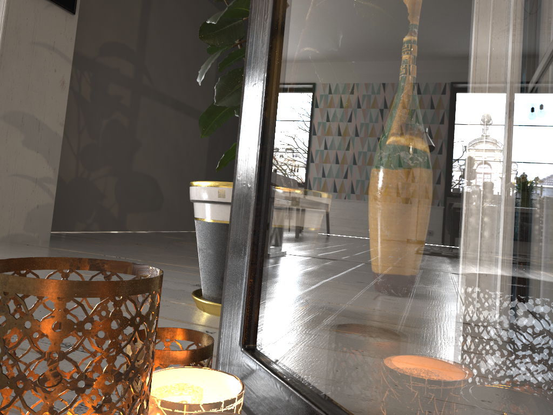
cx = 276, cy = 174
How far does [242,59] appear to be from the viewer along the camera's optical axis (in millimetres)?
5517

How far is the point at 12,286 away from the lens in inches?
10.3

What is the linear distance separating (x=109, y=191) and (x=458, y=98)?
3.46 m

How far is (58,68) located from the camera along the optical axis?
2428mm

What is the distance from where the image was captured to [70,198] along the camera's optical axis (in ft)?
10.3

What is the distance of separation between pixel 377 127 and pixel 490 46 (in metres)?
0.11

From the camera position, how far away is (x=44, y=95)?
2356 millimetres

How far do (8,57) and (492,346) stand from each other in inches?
94.3

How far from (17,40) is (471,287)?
2.41 m

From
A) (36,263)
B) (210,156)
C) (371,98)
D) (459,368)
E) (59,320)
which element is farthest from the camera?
(210,156)

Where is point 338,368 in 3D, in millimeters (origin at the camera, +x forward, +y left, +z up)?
(396, -52, -160)

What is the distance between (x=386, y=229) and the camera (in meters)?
0.36

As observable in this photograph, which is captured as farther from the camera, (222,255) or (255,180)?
(222,255)

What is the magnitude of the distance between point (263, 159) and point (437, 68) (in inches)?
11.1

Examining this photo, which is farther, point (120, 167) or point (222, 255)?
point (120, 167)

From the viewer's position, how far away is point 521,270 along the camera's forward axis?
26cm

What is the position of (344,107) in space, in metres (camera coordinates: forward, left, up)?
(0.43, -0.06, 0.06)

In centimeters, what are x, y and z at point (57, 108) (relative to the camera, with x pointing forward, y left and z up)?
(244, 112, 34)

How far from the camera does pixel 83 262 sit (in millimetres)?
365

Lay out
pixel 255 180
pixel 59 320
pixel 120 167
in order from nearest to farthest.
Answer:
pixel 59 320 → pixel 255 180 → pixel 120 167

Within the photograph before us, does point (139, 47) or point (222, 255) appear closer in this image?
point (222, 255)

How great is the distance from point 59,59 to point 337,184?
93.9 inches

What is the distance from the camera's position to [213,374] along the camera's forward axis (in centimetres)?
40
